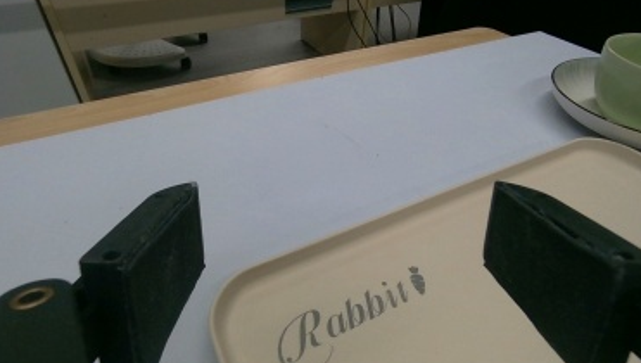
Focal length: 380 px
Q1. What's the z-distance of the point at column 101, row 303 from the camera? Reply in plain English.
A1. Roughly 0.063 meters.

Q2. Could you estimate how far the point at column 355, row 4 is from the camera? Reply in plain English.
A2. The depth is 1.524 meters.

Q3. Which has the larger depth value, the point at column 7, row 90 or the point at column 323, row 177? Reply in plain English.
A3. The farther one is the point at column 7, row 90.

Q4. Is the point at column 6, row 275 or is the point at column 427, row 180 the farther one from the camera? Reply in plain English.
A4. My answer is the point at column 427, row 180.

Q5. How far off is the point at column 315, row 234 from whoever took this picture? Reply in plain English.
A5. The depth is 0.265 meters.

